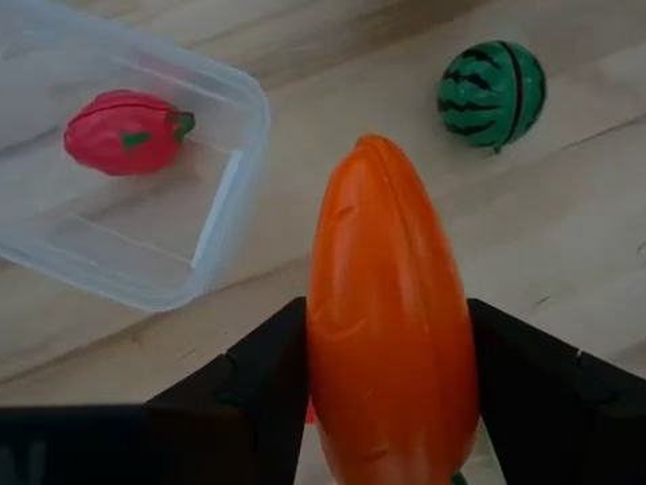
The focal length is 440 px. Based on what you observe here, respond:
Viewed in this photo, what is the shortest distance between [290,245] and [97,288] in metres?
0.129

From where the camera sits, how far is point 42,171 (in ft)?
1.004

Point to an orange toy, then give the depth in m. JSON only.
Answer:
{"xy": [385, 310], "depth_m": 0.081}

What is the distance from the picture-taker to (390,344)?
81 mm

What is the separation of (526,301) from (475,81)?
141 millimetres

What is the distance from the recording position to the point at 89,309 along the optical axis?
29.2 cm

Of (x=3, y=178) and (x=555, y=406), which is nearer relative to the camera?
(x=555, y=406)

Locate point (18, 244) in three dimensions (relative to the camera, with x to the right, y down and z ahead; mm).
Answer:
(-203, 1, 301)

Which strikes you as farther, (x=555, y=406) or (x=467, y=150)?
(x=467, y=150)

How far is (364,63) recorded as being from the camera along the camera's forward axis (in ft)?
0.987

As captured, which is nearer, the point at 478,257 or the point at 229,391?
the point at 229,391

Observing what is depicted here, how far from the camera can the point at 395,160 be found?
0.283 ft

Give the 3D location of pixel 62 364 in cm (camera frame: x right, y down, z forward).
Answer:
(-16.8, 7.9, 28.9)

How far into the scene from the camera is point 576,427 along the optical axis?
5.9 cm

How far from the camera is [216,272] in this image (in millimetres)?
290

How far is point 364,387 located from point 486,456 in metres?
0.233

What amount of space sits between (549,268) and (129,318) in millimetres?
276

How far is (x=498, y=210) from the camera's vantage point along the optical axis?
0.282m
